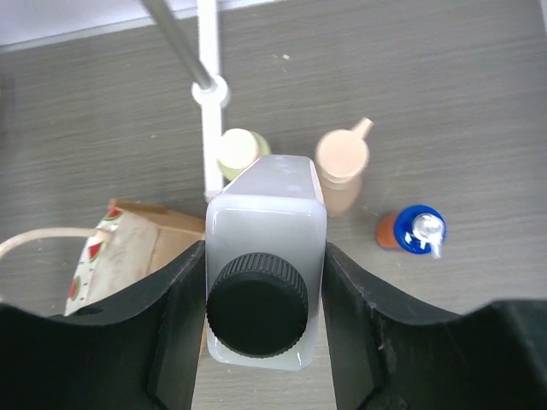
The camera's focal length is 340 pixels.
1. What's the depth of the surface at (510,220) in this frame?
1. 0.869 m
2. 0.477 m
2.
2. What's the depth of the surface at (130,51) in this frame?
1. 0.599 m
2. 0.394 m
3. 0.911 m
1.
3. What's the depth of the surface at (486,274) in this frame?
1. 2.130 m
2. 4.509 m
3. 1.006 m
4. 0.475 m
4.
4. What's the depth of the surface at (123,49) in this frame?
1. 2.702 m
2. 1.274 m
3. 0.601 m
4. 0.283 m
3.
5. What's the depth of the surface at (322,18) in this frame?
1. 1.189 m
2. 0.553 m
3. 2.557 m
2.
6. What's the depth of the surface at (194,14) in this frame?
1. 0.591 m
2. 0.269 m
1.
